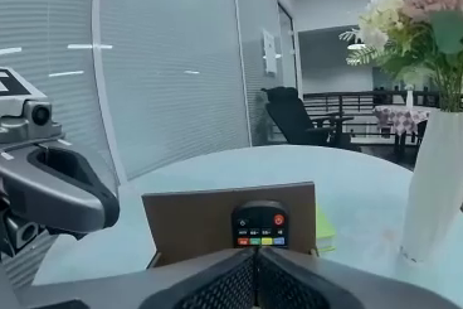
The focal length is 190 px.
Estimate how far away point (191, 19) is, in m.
0.931
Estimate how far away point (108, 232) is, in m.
0.353
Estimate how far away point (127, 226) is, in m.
0.378
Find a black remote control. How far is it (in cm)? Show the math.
Pixel: (259, 223)
Opposite edges: (232, 224), (288, 224)
Span in pixels = 288 - 232 = 56 px
Physical span: about 4.4 cm
Distance from the camera = focal length * physical span / span in pixels = 190 * 4.4 / 56 = 14.9 cm
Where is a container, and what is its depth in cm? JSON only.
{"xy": [229, 223], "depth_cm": 15.8}
